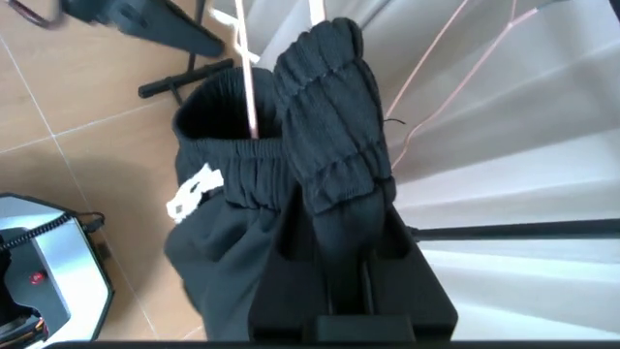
Along the viewing direction, how far away is the spot at (127,302)? (in cm) Format: JSON

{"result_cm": 106.9}

Along the viewing direction, how far away is the spot at (454,251)? (in cm) Format: JSON

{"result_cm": 86.7}

Along the viewing direction, how far away is the spot at (462,274)? (in cm) Format: JSON

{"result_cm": 89.3}

Along the viewing direction, how far away is the spot at (542,110)? (in cm) Format: JSON

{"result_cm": 48.3}

Along the viewing direction, how far away is the spot at (183,329)? (in cm) Format: JSON

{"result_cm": 110.4}

